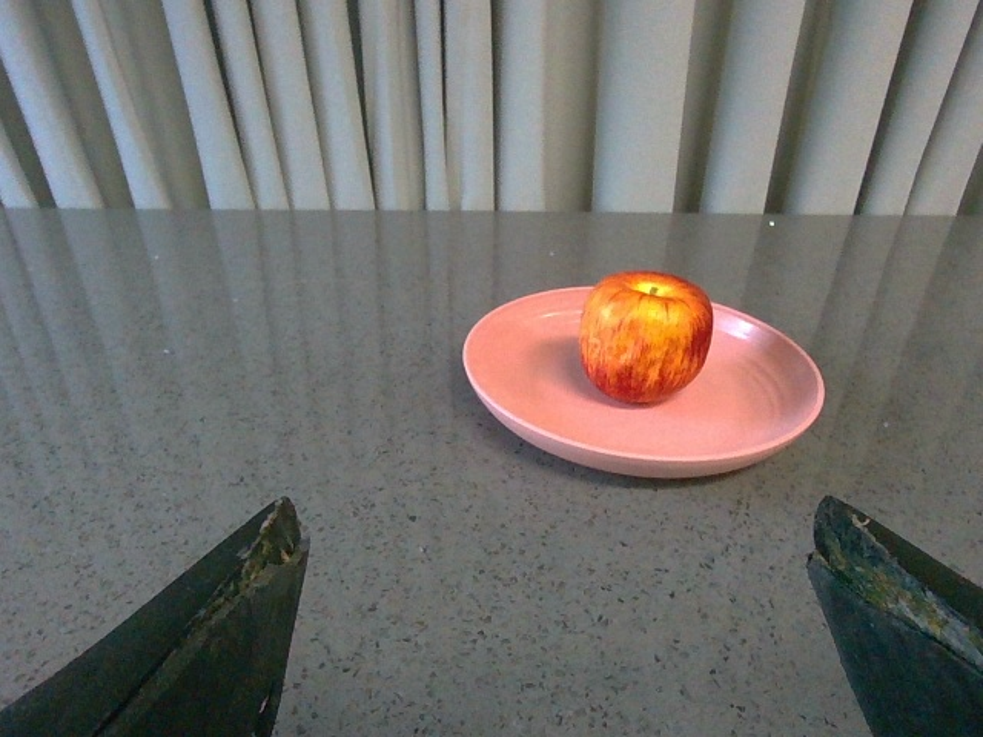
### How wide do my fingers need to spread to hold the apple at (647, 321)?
6.7 cm

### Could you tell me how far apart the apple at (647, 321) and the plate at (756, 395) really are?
9.1 cm

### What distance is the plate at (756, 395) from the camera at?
34.1 cm

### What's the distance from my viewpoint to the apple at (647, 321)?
30.0 cm

